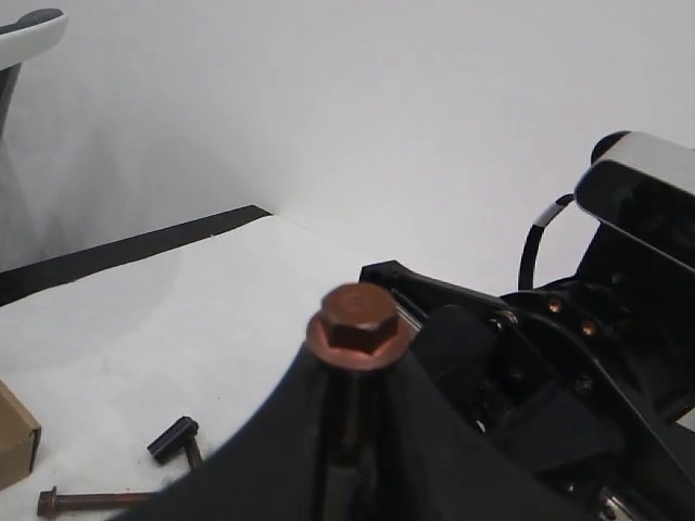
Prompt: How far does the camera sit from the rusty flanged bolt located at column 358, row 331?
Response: about 9.7 cm

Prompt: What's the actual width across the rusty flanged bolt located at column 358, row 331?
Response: about 2.0 cm

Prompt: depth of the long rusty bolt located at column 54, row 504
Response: about 34.4 cm

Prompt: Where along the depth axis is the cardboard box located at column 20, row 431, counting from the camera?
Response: about 36.6 cm

